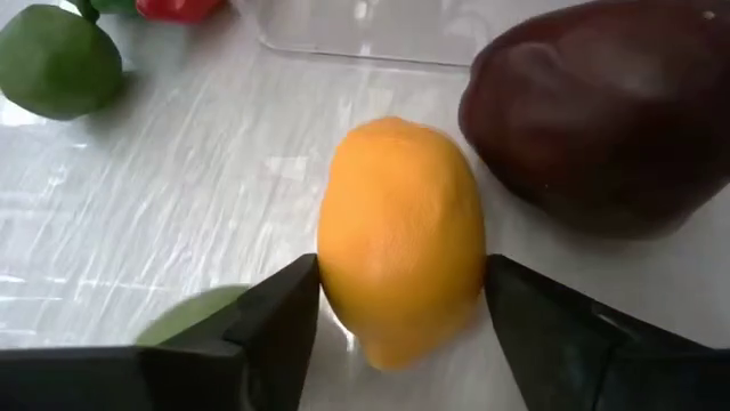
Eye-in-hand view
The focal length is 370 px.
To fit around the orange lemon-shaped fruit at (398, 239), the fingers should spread 46 mm.
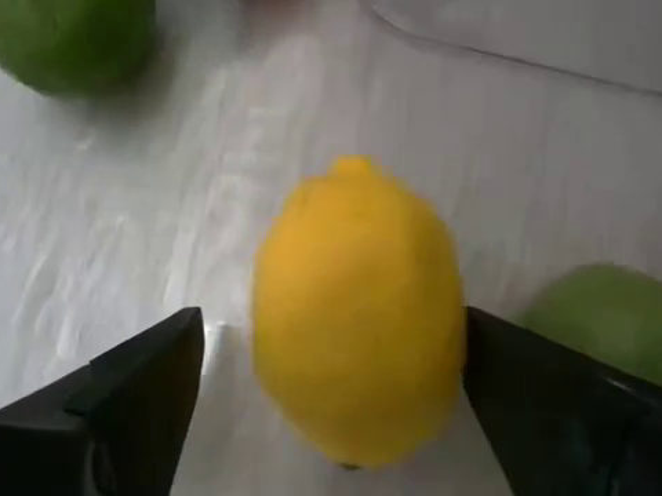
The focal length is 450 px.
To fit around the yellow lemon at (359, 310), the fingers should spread 45 mm.
